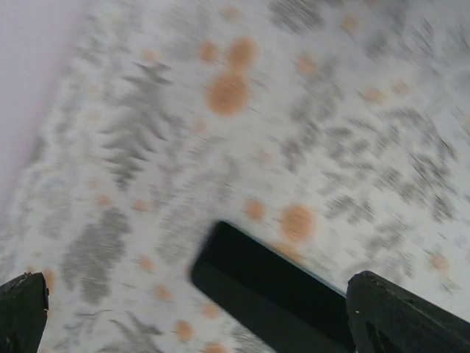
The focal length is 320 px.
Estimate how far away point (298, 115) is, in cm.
27.9
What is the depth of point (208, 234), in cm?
30.6
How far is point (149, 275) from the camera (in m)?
0.34
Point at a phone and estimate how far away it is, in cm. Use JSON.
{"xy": [283, 303], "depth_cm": 25.8}
